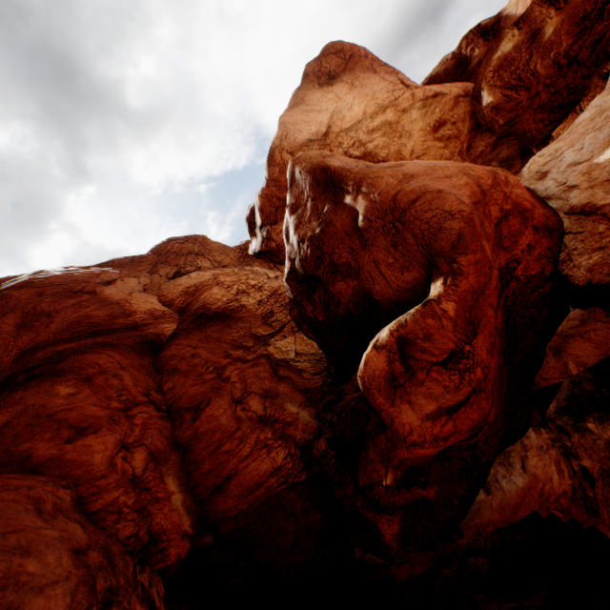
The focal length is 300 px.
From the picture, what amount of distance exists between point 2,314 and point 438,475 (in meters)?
22.3

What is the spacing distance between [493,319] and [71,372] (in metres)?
15.7

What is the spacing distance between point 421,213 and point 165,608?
14754 mm

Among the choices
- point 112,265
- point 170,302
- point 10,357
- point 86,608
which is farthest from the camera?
point 112,265

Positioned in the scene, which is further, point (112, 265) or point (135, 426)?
point (112, 265)

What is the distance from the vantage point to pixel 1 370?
547 inches

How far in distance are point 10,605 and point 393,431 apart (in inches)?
363

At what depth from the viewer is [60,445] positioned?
11.3m

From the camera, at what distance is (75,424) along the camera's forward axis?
1169cm

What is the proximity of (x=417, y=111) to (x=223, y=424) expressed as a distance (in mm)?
23632

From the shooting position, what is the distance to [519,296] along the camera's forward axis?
393 inches

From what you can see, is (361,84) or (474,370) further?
(361,84)

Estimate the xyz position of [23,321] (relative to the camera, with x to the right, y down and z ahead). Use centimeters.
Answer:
(-1432, 85, 1551)

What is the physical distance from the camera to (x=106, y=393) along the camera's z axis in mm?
12781

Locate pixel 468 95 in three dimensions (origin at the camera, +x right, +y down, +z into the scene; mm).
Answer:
(11707, -14983, 21844)

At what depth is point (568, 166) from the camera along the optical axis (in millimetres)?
10961

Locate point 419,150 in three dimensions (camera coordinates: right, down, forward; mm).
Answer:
(7878, -10624, 20922)

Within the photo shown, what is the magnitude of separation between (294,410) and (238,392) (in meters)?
2.75

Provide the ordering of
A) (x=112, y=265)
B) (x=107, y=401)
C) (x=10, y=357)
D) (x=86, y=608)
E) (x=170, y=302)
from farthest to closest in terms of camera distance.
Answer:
1. (x=112, y=265)
2. (x=170, y=302)
3. (x=10, y=357)
4. (x=107, y=401)
5. (x=86, y=608)

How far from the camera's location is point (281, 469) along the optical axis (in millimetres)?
12938

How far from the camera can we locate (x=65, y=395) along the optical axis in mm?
12102

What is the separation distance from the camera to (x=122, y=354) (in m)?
14.3

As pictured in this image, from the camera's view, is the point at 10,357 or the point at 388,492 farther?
the point at 10,357
